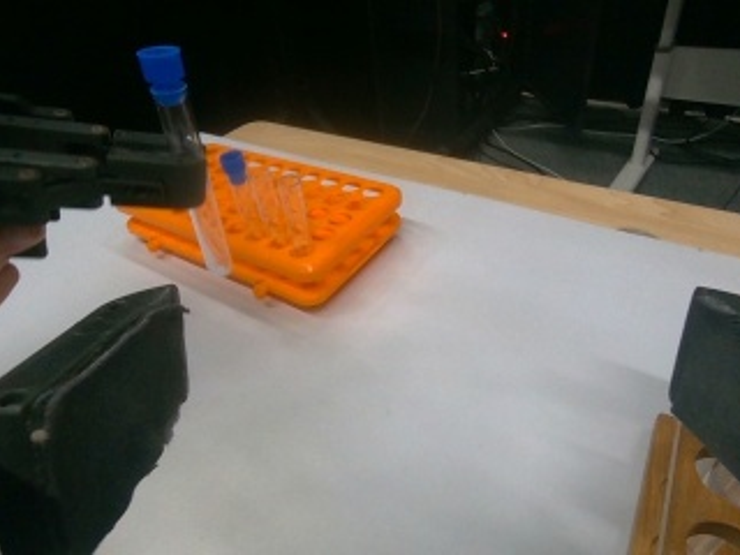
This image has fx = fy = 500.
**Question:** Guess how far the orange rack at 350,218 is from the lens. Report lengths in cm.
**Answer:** 38.5 cm

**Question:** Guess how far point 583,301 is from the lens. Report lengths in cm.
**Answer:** 35.1 cm

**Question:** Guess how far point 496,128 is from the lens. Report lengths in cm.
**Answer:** 202.8 cm

